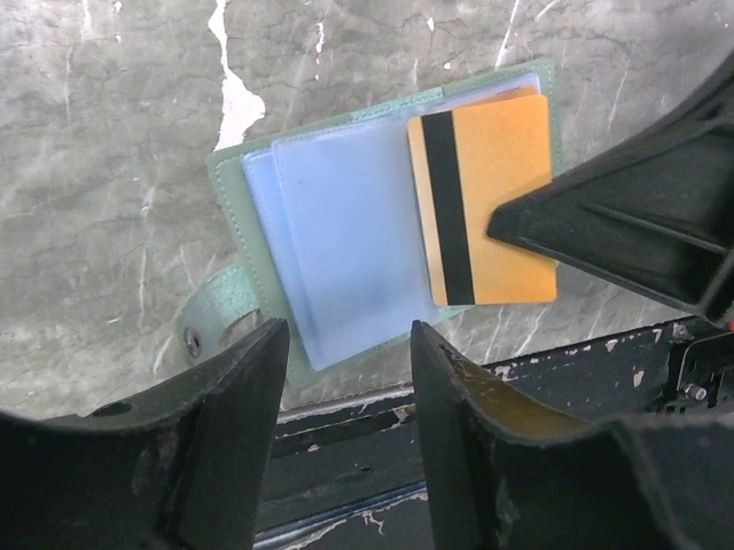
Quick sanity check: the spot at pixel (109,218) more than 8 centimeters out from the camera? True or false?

true

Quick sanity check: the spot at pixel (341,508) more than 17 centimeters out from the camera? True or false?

true

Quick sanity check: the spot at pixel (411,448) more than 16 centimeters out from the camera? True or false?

true

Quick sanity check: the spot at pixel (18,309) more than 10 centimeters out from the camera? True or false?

true

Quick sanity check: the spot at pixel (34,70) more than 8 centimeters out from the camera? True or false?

true

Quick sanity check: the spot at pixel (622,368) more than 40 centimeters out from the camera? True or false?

false

